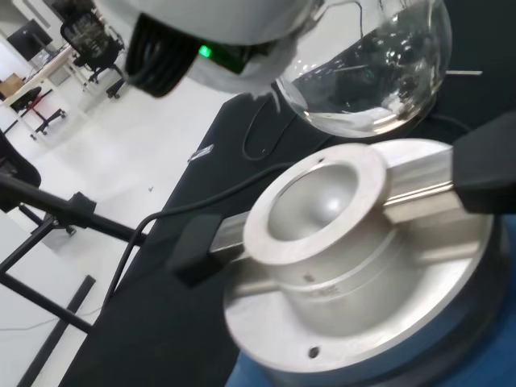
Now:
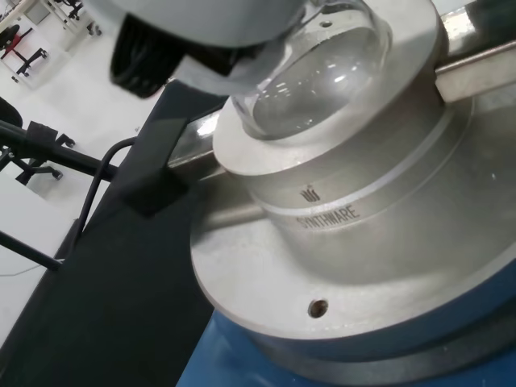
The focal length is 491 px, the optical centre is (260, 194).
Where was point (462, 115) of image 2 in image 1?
[404, 230]
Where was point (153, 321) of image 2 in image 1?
[181, 370]
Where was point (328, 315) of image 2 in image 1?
[320, 356]
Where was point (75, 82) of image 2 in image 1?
[92, 142]
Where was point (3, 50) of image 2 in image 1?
[24, 109]
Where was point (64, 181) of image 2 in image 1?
[76, 237]
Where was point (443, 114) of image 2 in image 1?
[390, 231]
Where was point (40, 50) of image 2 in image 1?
[59, 110]
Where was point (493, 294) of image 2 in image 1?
[417, 344]
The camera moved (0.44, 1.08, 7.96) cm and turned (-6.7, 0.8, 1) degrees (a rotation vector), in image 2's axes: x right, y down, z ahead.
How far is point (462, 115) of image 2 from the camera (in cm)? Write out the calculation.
Match in image 1: (404, 230)
Lens distortion: small
Without the rotation = (404, 230) rotated by (6.7, -0.8, -1) degrees = (396, 170)
Shift in x = 396 - 462 = -66 px
Pixels from centre = 396 - 260 = 136 px
Depth = (focal length * move right - pixels from centre * move ahead) / shift = (491 * 0.44 - 136 * 7.96) / (-66) = (216.04 - 1082.56) / (-66) = -866.52 / (-66) = 13.1 cm
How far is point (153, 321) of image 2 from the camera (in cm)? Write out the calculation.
Match in image 1: (181, 370)
Lens distortion: small
Without the rotation = (181, 370) rotated by (6.7, -0.8, -1) degrees = (179, 309)
Shift in x = 179 - 153 = 26 px
Pixels from centre = 179 - 260 = -81 px
Depth = (focal length * move right - pixels from centre * move ahead) / shift = (491 * 0.44 - (-81) * 7.96) / 26 = (216.04 - (-644.76)) / 26 = 860.8 / 26 = 33.1 cm
